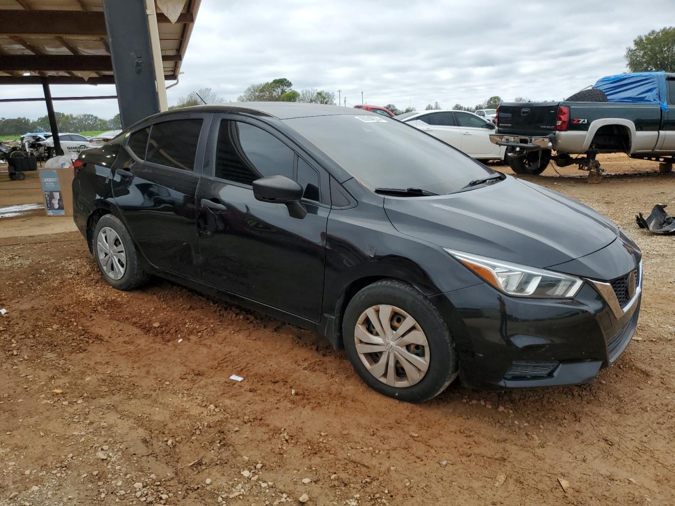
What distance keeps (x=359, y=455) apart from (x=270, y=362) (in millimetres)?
1081

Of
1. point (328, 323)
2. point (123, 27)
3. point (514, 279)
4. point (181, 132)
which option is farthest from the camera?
point (123, 27)

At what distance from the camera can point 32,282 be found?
4.83 metres

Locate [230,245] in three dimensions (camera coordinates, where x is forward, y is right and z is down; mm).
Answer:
(3441, -716, -48)

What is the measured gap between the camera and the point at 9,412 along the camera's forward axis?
2.81 metres

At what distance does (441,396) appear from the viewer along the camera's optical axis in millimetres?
2967

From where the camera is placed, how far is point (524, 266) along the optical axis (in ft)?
8.24

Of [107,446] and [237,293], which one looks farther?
[237,293]

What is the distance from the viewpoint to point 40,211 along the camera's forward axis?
337 inches

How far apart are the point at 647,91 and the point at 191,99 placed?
30.2 feet

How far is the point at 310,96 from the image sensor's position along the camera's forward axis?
143 feet

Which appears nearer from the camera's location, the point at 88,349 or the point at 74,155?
the point at 88,349

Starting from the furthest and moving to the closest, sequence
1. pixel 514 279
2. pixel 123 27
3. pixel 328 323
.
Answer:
pixel 123 27
pixel 328 323
pixel 514 279

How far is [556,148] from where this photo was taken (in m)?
9.89

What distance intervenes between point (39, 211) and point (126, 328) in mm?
5941

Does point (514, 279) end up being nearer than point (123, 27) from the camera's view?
Yes

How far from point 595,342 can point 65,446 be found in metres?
2.65

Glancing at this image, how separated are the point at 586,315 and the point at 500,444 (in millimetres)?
765

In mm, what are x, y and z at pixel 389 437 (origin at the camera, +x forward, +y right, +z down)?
(2605, 265, 934)

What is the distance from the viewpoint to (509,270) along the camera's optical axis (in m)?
2.50

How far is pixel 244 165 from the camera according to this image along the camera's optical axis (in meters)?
3.44

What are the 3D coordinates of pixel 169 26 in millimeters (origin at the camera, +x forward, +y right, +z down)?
(11922, -3884, -5238)

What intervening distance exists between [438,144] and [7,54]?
1606 cm
